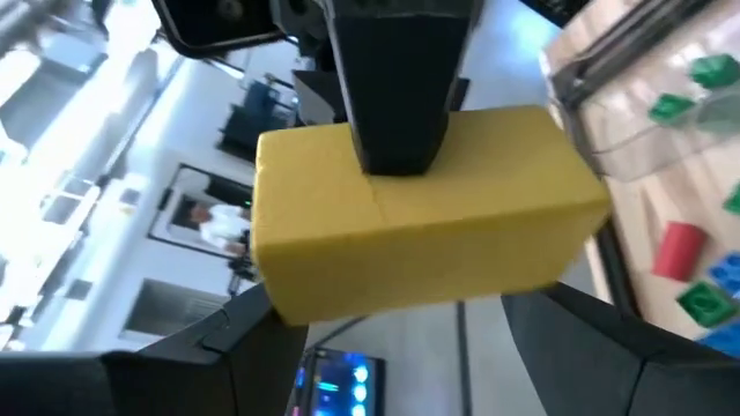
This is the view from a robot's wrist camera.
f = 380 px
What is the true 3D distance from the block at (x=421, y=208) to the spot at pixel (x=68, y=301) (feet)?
about 13.7 ft
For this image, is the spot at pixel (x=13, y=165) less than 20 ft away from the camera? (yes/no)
yes
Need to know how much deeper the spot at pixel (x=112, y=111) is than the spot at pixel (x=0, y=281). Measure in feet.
about 2.1 ft
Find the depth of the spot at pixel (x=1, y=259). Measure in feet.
about 9.8 ft
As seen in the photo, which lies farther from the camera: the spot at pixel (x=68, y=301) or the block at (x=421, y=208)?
the spot at pixel (x=68, y=301)
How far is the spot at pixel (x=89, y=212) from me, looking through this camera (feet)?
about 11.1 ft
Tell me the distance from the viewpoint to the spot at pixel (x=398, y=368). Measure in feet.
about 8.2 ft
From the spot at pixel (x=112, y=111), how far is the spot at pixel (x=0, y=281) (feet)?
about 5.6 ft
